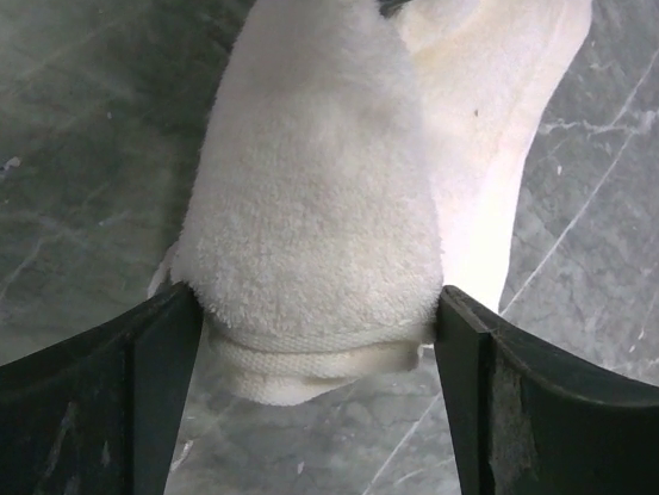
[request] Which is at a greater distance from the camera, point [100, 362] or point [502, 6]?
[reply] point [502, 6]
[request] Which is nearer to us in this shot, point [196, 433] or point [604, 106]?
[reply] point [196, 433]
[request] How far does point [485, 168] lie from the point of view of this shot, in cm?
[reply] roughly 20.9 cm
[request] If I'm looking through this camera, how far away is point [503, 29], in cm?
[reply] roughly 19.2 cm
[request] Estimate the true distance between point [218, 470] and point [503, 29]. Use cm.
[reply] roughly 18.9 cm
[request] How far is point [218, 470] from where the picture was taken, in cm?
[reply] roughly 17.5 cm
[request] How far would I have to move to get from point [604, 106] to point [502, 6] in a straight line, in cm?
[reply] roughly 14.3 cm
[request] Kindly provide the distance between point [100, 362] and point [196, 433]. Use cm.
[reply] roughly 8.9 cm
